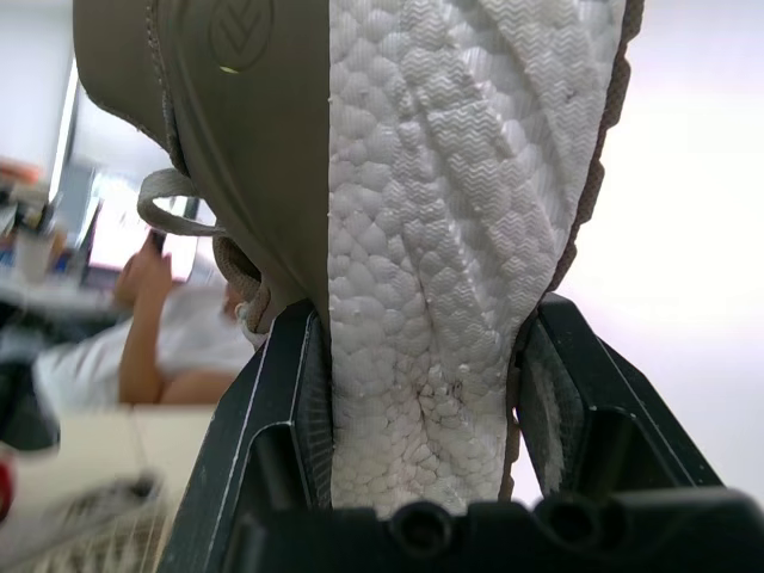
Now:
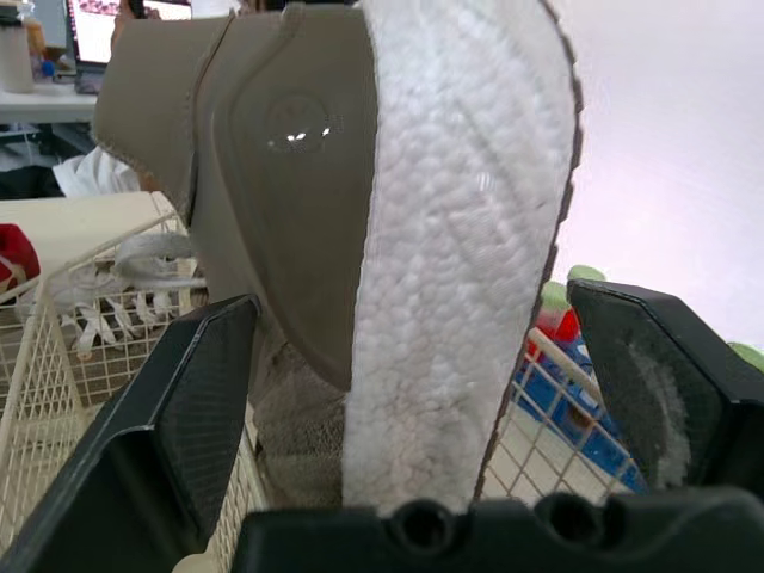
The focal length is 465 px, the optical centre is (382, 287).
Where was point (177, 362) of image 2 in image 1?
on the gripper
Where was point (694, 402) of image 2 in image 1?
on the gripper
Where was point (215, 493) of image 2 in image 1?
on the gripper
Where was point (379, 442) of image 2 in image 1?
moved
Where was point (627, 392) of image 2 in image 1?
on the gripper
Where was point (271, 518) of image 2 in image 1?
on the gripper
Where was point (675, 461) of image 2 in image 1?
on the gripper
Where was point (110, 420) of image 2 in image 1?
on the gripper
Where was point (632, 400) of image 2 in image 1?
on the gripper
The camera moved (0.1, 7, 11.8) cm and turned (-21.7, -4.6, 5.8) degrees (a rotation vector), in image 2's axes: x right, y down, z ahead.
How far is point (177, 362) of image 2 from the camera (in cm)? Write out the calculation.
Match in image 1: it moves with the camera, so can't triangulate
Estimated depth ≈ 6.8 cm
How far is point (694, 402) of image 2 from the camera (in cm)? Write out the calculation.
Match in image 1: it moves with the camera, so can't triangulate
Estimated depth ≈ 6.4 cm
